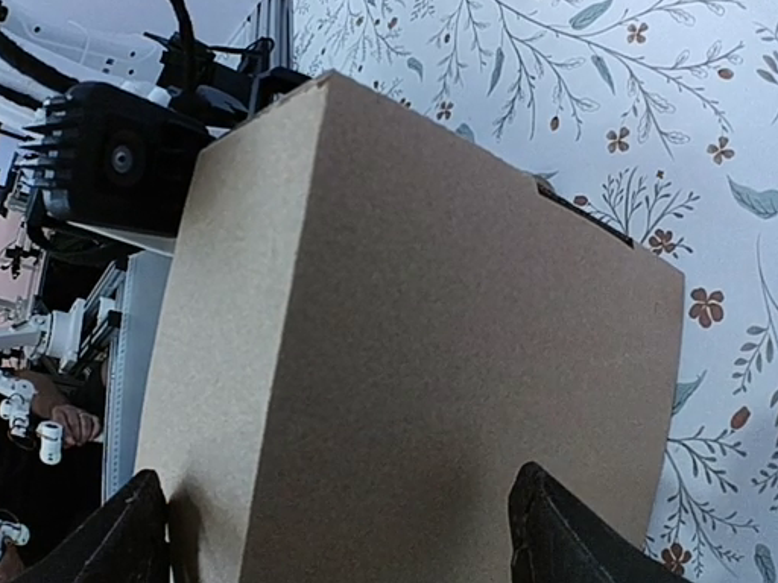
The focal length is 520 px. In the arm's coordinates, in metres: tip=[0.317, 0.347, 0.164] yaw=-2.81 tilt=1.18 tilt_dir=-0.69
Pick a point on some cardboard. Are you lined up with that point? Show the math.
Cardboard: at (395, 325)
Spot straight below the gripper: (338, 498)
Gap right in the image: about 0.023 m
Gap up in the image: about 0.030 m
Image right, in the arm's axes = (cos(yaw), sin(yaw)) = (cos(-2.81), sin(-2.81)) = (-0.946, -0.326)
Image up, in the arm's axes = (-sin(yaw), cos(yaw)) = (0.326, -0.946)
Move = gap right * image right + gap up * image up = 0.023 * (-0.946, -0.326) + 0.030 * (0.326, -0.946) = (-0.012, -0.036) m
Target = tip + move = (0.317, 0.347) + (-0.012, -0.036) = (0.305, 0.311) m
Length of the move = sqrt((-0.012)^2 + (-0.036)^2) = 0.038 m
Lined up (within 0.02 m)? 0.038 >= 0.02, so no
